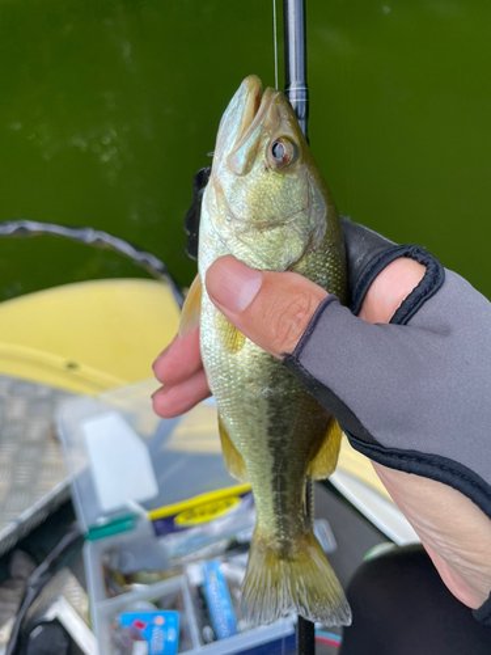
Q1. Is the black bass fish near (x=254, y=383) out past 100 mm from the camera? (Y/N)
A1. Y

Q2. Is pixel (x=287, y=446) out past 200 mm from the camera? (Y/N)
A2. Y

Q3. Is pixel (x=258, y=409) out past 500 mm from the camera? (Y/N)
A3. N

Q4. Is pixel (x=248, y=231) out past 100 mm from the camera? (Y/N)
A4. Y

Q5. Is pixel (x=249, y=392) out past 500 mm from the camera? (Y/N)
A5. N

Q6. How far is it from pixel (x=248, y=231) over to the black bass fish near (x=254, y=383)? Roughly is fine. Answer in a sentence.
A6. The distance from pixel (x=248, y=231) to the black bass fish near (x=254, y=383) is 7 cm.

